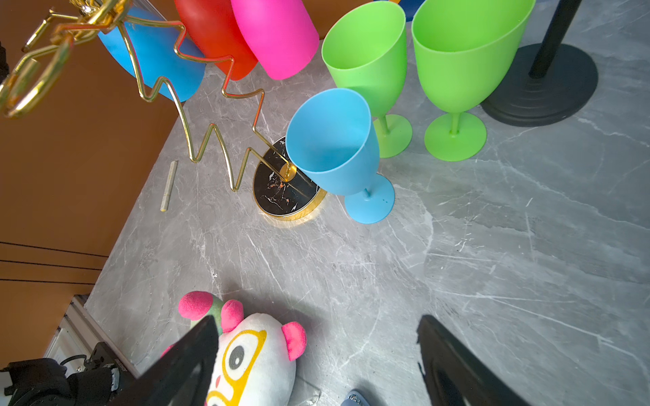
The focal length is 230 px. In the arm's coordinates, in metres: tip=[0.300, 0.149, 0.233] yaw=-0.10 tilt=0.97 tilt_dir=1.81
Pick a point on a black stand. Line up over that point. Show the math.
Black stand: pixel (542, 93)
Going straight down, the gripper lands at: (393, 313)
Gap right in the image ≈ 0.207 m
Gap up in the image ≈ 0.223 m
Image right, in the arm's axes = (cos(yaw), sin(yaw)) = (cos(-0.10), sin(-0.10)) = (0.995, -0.100)
Image up, in the arm's axes = (-sin(yaw), cos(yaw)) = (0.100, 0.995)
Move = gap right × image right + gap up × image up = 0.207 × (0.995, -0.100) + 0.223 × (0.100, 0.995) = (0.228, 0.201) m
New position = tip + move = (0.300, 0.149) + (0.228, 0.201) = (0.528, 0.350) m
Length of the move = √(0.228² + 0.201²) = 0.304 m
Lined up to begin with (within 0.02 m)? 0.304 ≥ 0.02, so no
